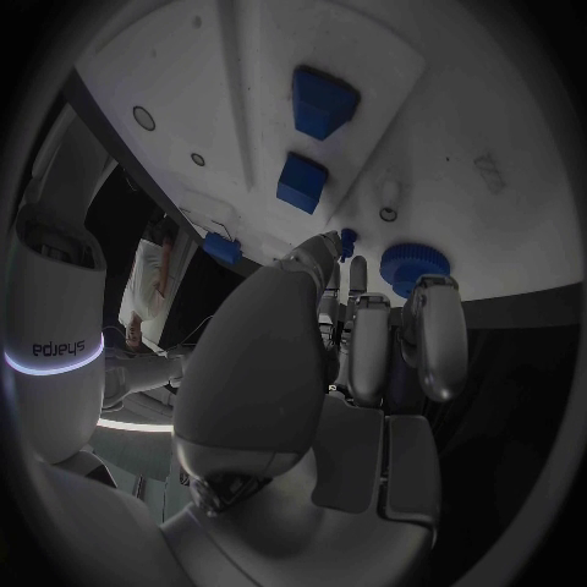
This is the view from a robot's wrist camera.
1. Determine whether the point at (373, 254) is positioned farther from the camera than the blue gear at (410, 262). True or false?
true
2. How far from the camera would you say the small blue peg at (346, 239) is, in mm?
131 mm
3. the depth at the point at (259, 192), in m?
0.132 m
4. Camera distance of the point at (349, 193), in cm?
9.8 cm
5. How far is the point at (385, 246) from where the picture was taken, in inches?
5.1 in
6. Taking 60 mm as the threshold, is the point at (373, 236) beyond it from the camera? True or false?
true
